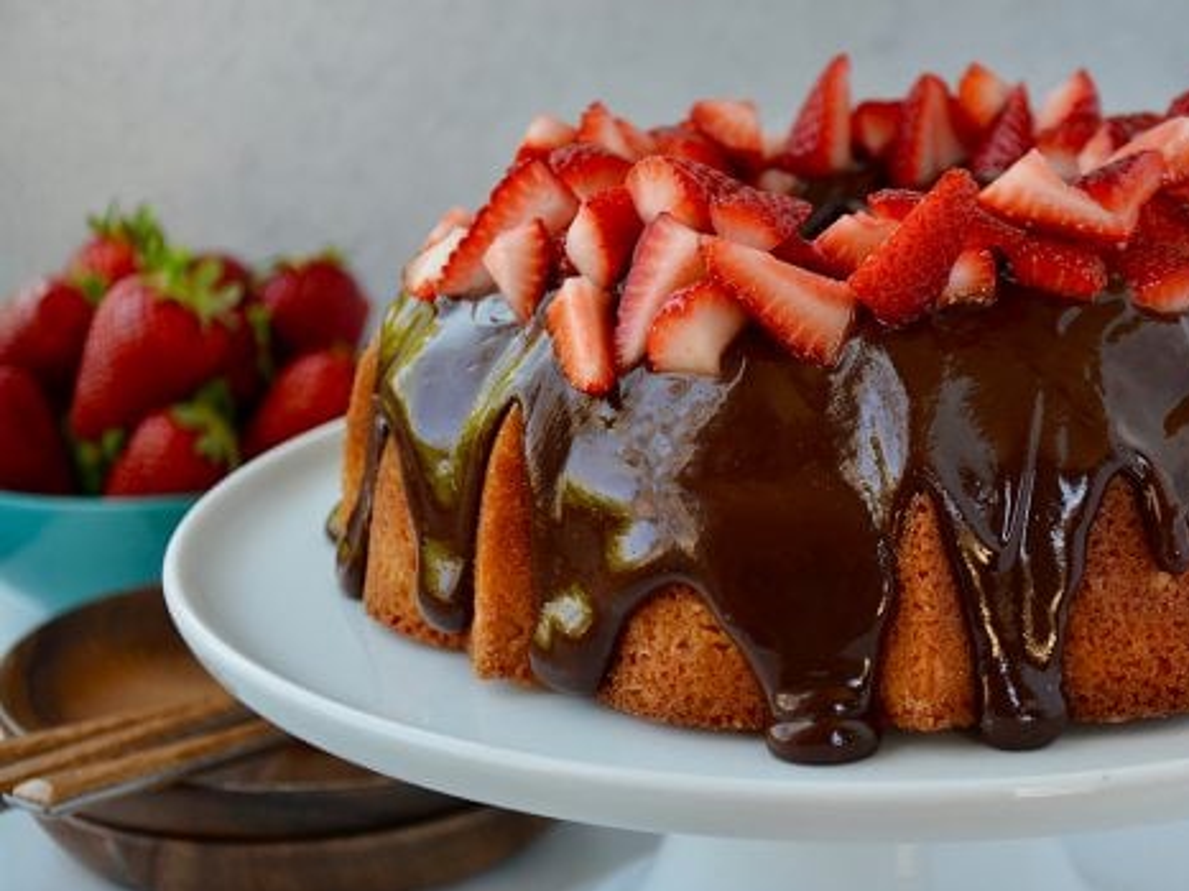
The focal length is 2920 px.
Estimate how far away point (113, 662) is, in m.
0.81
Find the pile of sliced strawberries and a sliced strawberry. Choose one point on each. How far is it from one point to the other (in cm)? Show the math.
Pile of sliced strawberries: pixel (886, 256), depth ~ 60.6 cm
Sliced strawberry: pixel (919, 254), depth ~ 60.6 cm
Gap in the image plane ~ 0.7 cm
Depth gap = 60.6 - 60.6 = 0.0 cm
Straight-line distance = sqrt(gap in the image plane**2 + depth gap**2) = sqrt(0.7**2 + 0.0**2) = 0.7 cm
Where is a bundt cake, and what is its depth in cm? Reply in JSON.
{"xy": [884, 417], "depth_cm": 60.5}
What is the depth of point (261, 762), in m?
0.74
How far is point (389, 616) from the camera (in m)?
0.68
